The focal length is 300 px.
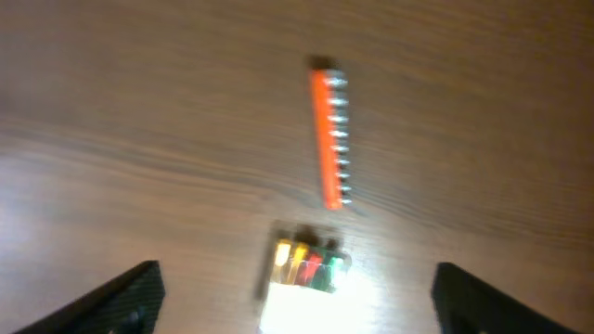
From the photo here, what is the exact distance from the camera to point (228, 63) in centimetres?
24.7

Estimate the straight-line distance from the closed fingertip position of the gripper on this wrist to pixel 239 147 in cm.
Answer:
18.5

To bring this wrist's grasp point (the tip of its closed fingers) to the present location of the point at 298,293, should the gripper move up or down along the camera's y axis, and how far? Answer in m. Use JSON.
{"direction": "down", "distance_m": 0.083}

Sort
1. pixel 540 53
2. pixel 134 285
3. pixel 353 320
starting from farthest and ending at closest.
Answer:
pixel 353 320
pixel 540 53
pixel 134 285

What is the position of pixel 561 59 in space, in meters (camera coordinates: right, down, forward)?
(0.237, -0.094, 0.264)

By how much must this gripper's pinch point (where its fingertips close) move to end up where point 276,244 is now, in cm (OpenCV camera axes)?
(-1.7, 4.1, 19.7)

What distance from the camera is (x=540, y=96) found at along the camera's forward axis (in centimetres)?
27.2

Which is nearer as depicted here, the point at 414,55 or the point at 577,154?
the point at 414,55

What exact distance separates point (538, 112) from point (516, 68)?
4.9 cm

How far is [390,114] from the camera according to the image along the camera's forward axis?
26.7 cm

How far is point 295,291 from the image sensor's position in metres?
0.277

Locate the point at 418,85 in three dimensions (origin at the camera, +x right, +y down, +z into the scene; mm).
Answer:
(108, -70, 262)

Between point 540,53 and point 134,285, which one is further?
point 540,53

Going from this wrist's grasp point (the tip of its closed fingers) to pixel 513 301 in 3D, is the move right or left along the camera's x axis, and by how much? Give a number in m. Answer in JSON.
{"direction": "right", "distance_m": 0.049}

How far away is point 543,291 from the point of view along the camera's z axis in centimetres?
33.0

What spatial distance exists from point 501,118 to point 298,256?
22.7 cm

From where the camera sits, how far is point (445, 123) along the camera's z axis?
27.2 cm

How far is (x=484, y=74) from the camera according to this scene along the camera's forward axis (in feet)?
0.863

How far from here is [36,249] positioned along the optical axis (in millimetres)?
279

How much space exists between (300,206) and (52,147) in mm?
221

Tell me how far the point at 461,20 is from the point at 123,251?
36.7 cm

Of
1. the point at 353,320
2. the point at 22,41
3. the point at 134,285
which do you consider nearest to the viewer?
the point at 134,285

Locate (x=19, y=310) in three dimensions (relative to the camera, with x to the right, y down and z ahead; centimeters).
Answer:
(-27.0, 14.2, 29.5)

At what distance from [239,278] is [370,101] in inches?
8.34

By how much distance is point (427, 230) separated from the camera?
30.0cm

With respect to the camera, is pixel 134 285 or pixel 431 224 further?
pixel 431 224

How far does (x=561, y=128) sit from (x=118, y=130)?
0.402m
